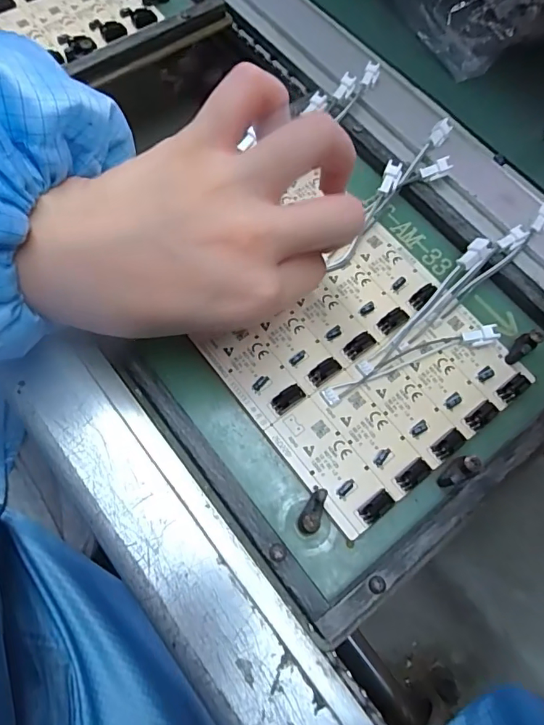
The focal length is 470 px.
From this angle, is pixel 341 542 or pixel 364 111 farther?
pixel 364 111

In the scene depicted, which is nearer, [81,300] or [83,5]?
[81,300]

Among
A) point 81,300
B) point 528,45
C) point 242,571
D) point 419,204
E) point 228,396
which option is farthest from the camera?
point 528,45

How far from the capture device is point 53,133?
15.8cm

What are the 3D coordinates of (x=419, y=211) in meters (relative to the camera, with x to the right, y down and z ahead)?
(0.086, -0.088, 0.281)

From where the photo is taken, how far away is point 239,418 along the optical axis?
23.3 cm

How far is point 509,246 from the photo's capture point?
0.858 ft

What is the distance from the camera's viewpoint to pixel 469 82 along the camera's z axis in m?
0.322

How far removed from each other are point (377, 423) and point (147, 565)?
125 millimetres

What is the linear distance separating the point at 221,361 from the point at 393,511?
0.364 feet

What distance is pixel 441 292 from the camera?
0.256m

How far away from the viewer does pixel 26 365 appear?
0.222m

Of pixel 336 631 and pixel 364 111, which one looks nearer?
pixel 336 631

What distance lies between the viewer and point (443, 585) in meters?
0.304

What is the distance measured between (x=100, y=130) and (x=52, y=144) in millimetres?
25

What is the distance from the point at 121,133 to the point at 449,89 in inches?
9.31

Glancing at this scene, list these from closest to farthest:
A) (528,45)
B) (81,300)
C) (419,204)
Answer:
(81,300), (419,204), (528,45)

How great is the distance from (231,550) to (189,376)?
87 millimetres

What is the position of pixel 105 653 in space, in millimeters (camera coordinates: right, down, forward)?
(-133, 231, 364)

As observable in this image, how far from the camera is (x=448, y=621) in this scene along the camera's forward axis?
0.970 ft

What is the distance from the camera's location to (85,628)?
14.48 inches

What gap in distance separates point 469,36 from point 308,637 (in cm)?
38.0

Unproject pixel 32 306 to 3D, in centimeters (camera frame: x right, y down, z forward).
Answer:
(-9.3, -2.2, 18.0)
